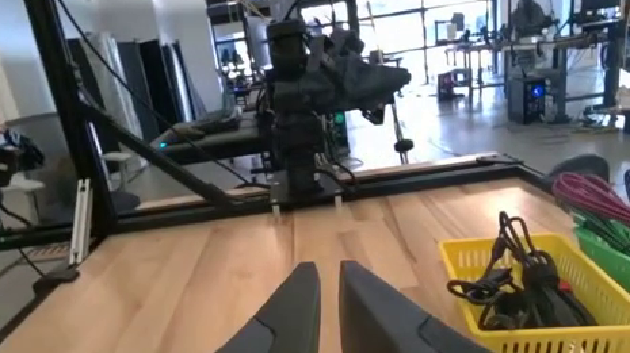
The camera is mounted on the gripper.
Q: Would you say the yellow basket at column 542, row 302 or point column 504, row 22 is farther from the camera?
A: Point column 504, row 22, by depth.
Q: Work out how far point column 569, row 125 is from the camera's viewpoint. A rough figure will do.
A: Depth: 453 cm.
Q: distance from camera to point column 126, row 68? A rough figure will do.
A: The camera is 450 cm from point column 126, row 68.
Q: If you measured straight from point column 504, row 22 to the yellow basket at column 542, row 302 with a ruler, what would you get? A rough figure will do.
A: They're about 504 cm apart.
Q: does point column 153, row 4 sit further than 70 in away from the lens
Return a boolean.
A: true
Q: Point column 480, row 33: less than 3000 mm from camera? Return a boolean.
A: false
